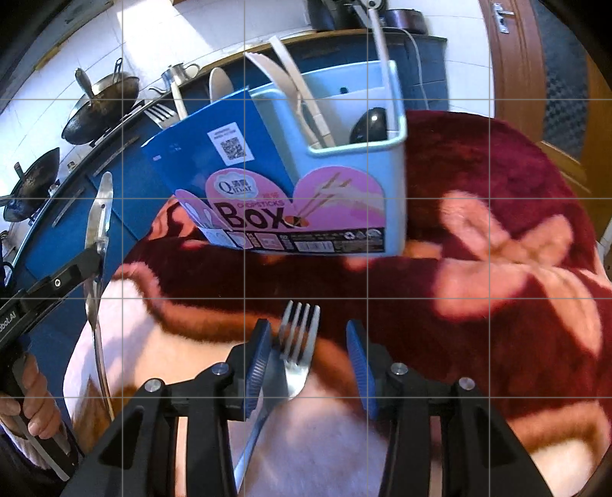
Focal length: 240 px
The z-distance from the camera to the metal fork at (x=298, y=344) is 4.7 in.
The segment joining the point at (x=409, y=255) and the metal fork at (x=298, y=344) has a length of 4.0 in.
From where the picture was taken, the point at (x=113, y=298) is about 8.9 in away.
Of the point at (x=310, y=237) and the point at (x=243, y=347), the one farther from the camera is the point at (x=310, y=237).
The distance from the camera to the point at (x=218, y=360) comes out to 5.2 in.
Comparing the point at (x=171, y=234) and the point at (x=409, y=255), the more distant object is the point at (x=171, y=234).
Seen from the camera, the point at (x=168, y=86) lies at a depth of 24.0 in.
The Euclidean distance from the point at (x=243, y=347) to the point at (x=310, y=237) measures 3.3 in.
